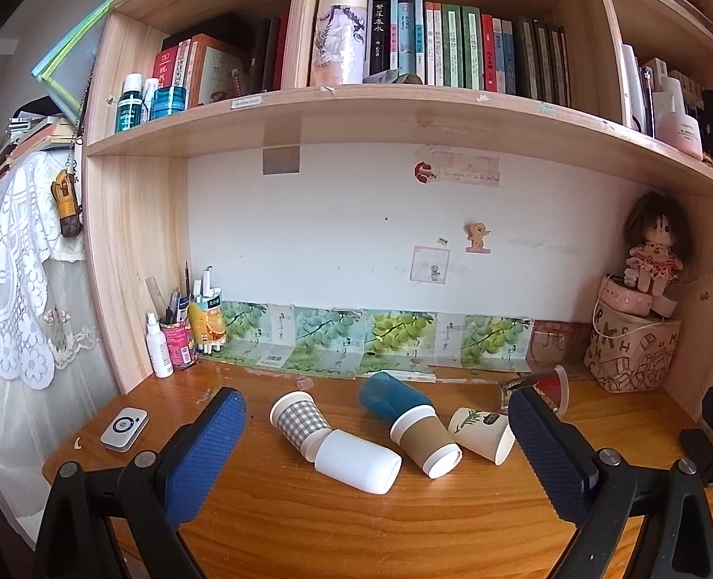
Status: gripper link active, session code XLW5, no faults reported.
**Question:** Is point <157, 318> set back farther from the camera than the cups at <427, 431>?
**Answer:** yes

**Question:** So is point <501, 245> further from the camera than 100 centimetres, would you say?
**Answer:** no

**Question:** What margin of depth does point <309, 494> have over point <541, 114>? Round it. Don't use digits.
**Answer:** eight centimetres

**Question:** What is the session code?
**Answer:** The session code is XLW5.

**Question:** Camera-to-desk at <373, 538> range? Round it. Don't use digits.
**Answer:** twenty-seven centimetres

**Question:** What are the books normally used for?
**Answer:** They are normally used for reading.

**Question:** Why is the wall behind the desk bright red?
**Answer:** The wall behind the desk is not red; it is white.

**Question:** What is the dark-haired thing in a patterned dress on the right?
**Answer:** It is a doll.

